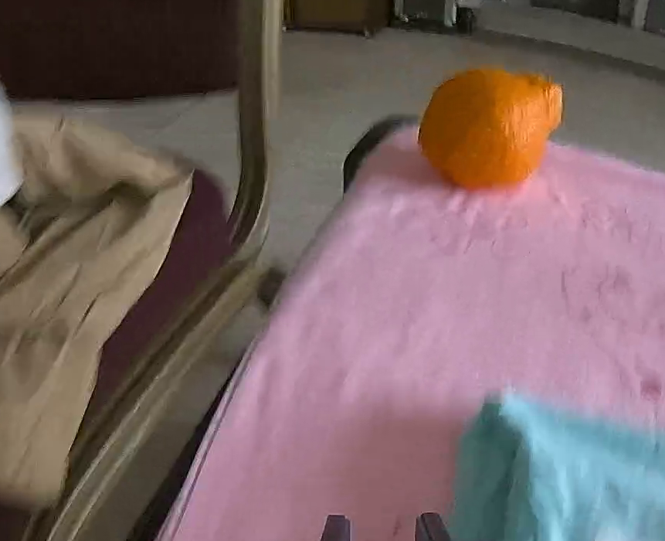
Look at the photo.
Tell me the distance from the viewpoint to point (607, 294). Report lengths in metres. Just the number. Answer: 0.340
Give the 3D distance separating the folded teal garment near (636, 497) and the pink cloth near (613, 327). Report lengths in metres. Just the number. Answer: 0.133
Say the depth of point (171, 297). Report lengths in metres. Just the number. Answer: 0.314
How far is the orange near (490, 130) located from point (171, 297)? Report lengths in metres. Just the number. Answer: 0.239
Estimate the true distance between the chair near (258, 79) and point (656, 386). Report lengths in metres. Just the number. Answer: 0.318
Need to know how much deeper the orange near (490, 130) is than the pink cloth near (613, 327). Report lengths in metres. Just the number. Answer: 0.072
